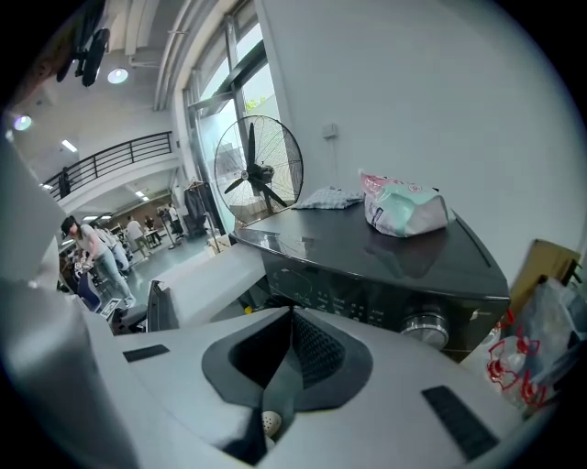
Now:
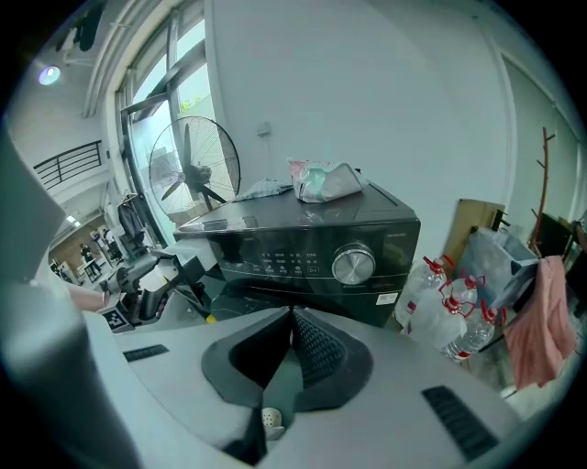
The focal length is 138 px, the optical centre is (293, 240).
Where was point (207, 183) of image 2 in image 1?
[269, 183]
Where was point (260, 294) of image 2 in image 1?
hidden
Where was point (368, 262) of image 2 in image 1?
[440, 336]
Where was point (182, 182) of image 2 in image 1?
[244, 180]
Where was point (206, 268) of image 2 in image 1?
[255, 280]
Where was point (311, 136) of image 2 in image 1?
[382, 143]
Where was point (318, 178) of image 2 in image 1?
[405, 210]
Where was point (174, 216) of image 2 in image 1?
[235, 209]
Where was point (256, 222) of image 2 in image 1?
[318, 250]
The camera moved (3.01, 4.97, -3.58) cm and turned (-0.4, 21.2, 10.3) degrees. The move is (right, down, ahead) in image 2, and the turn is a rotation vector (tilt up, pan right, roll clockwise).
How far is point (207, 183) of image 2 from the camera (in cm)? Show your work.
Same point in image 1: (269, 183)
Lens distortion: too large to triangulate
Depth ≈ 84.1 cm
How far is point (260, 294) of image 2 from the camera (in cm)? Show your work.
Same point in image 1: hidden, so can't triangulate
Depth ≈ 27.5 cm
